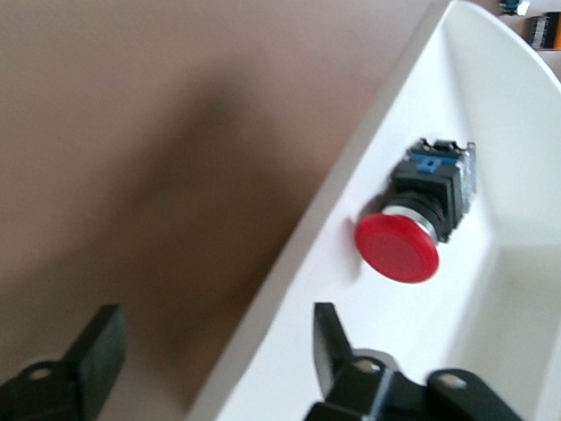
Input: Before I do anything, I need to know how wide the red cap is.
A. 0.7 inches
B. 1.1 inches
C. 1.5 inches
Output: C
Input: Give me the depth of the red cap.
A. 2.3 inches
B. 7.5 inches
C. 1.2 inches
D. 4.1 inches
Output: B
